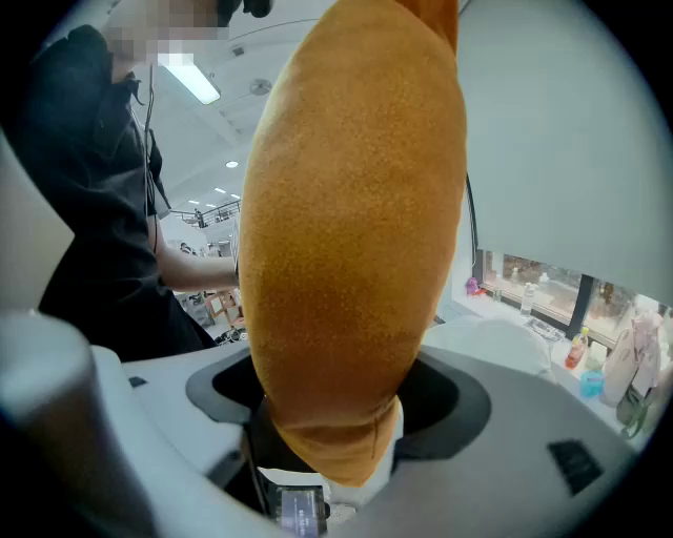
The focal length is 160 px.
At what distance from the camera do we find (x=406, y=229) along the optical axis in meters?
0.052

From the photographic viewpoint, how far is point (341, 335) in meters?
0.059

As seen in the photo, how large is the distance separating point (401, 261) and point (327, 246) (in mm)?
27

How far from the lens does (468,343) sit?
75.5 cm

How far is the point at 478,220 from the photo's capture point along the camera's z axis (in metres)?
1.026

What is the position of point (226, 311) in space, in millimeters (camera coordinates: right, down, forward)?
(-1660, 706, 2091)

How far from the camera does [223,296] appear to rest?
2098 millimetres

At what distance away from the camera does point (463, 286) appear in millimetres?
1206

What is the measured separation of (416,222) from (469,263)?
160.8 cm

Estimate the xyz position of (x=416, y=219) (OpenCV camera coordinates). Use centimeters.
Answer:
(2.9, -1.6, 5.2)

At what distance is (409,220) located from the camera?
0.052 meters

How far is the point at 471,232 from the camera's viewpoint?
3.646 ft

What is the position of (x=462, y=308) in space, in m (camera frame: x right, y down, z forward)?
(1.059, 0.362, 1.101)

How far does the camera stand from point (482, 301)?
1.018 meters
